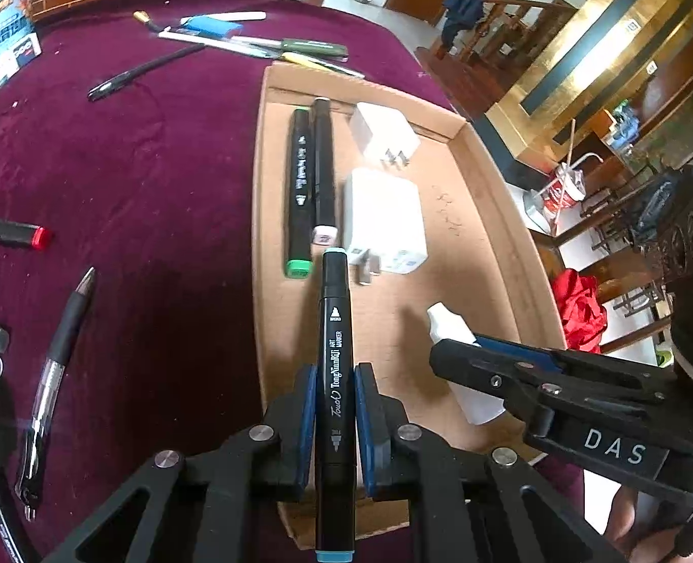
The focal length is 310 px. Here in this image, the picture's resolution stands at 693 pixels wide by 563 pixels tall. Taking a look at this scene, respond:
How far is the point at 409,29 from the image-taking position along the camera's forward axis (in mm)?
3042

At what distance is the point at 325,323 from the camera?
0.131m

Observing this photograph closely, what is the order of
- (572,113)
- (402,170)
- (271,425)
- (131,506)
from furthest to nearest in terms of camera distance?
(572,113), (402,170), (271,425), (131,506)

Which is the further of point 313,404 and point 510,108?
point 510,108

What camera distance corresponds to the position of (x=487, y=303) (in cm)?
22.5

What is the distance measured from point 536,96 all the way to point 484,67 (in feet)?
4.669

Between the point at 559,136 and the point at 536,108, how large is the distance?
0.231 meters

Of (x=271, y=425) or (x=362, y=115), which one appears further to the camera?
(x=362, y=115)

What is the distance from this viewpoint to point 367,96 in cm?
24.5

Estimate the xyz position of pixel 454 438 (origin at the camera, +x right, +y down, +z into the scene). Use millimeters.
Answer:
(67, 95, 166)

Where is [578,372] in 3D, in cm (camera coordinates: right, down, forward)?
(12.4, 4.7, 12.8)

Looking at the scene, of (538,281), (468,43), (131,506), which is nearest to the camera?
(131,506)

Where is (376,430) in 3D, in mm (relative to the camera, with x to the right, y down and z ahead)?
(9, 41, 80)

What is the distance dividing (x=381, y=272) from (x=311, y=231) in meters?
0.051

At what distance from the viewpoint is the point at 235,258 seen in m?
0.167

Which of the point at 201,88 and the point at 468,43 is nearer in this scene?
the point at 201,88

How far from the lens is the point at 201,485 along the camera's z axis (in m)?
0.060

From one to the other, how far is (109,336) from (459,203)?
279 millimetres

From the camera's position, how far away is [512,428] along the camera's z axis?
7.33 inches

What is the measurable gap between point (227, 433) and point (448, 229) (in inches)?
8.34

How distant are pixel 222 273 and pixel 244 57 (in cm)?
26.2

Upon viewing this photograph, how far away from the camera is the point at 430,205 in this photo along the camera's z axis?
0.803 ft

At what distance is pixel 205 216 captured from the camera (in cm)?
17.1
